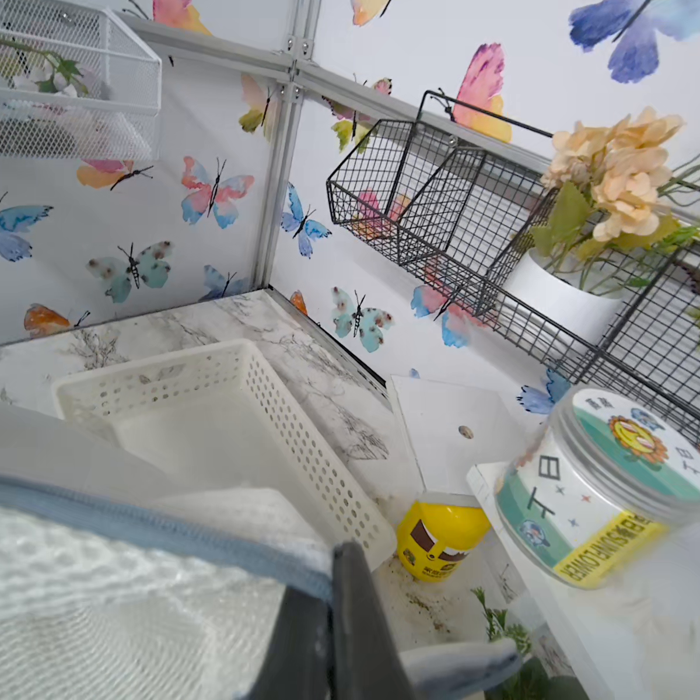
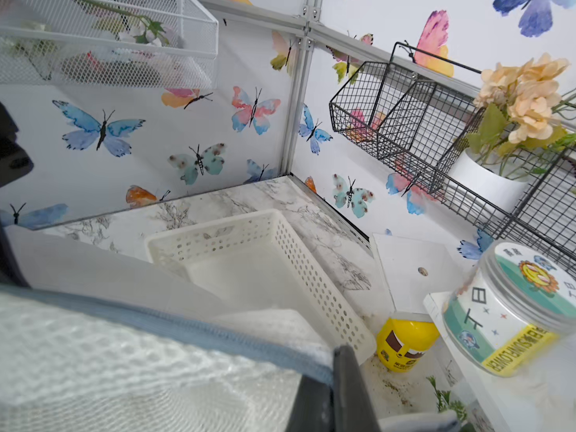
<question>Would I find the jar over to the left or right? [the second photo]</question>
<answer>right</answer>
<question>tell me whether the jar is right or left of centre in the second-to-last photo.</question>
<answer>right</answer>
